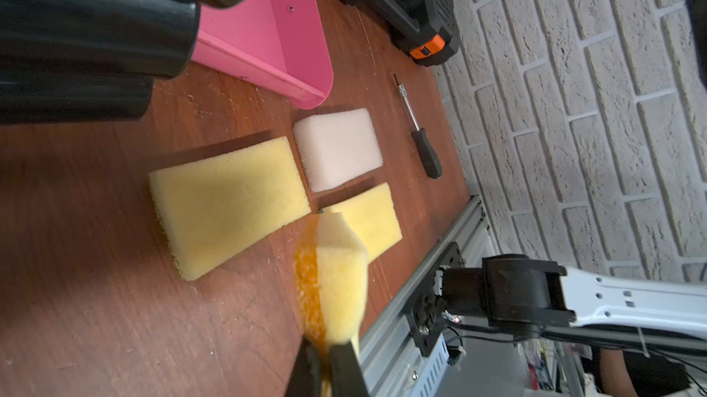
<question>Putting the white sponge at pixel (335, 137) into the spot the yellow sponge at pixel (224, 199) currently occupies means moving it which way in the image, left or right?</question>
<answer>left</answer>
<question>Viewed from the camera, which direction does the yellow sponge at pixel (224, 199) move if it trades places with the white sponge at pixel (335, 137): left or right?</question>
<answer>right</answer>
